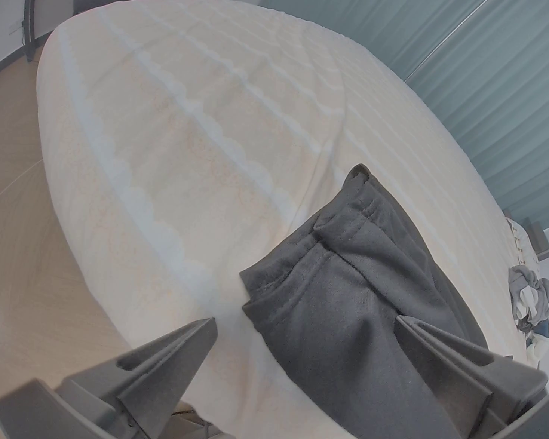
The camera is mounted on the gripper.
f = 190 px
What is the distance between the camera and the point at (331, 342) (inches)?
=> 3.7
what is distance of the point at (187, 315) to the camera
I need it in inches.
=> 3.4
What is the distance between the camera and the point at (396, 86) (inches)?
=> 23.2
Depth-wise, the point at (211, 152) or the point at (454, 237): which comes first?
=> point at (211, 152)
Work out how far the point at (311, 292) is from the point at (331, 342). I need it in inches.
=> 1.2
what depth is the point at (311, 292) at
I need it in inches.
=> 4.2
